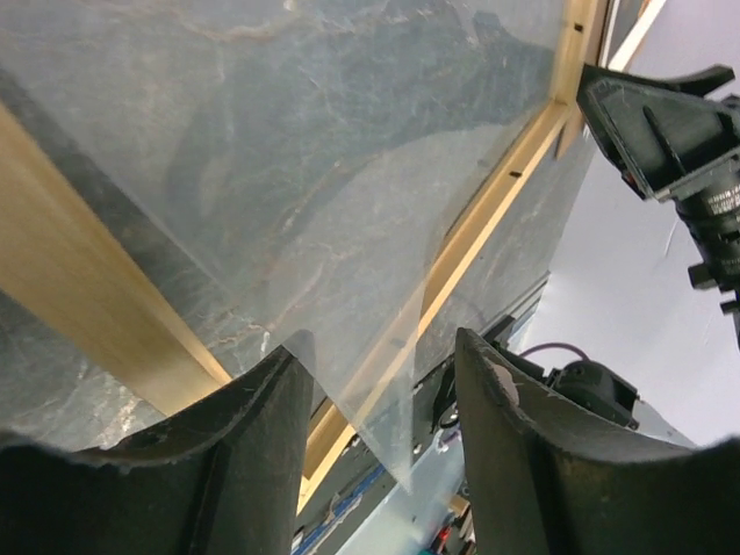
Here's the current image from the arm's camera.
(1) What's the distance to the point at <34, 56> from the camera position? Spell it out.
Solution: Nine centimetres
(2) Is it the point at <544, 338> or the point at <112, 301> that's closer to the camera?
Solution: The point at <112, 301>
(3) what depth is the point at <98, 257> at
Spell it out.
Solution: Ten centimetres
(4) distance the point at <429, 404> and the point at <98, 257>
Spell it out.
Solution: Thirty-six centimetres
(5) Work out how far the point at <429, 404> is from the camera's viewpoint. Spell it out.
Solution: Forty-three centimetres
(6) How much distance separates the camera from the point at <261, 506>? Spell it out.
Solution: Eight centimetres
